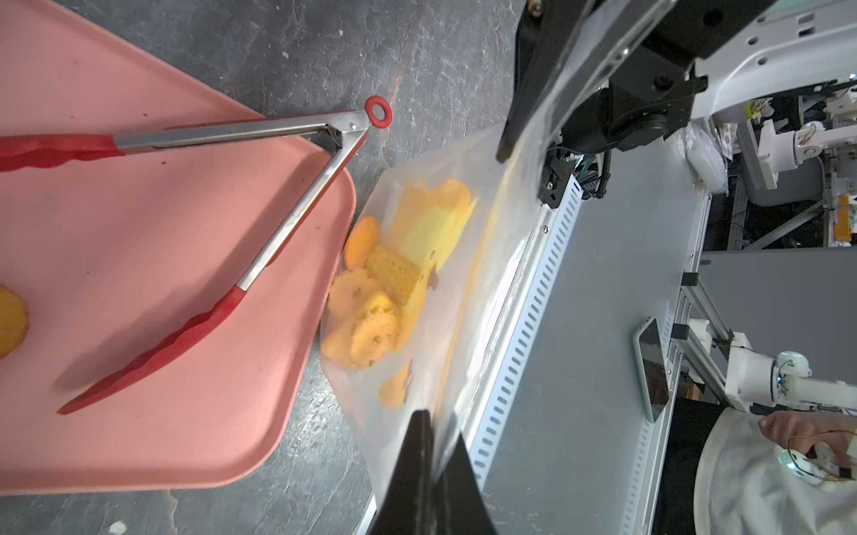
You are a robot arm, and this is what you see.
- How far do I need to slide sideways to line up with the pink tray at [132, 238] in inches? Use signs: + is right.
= -6.9
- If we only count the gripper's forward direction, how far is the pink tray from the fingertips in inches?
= 3.9
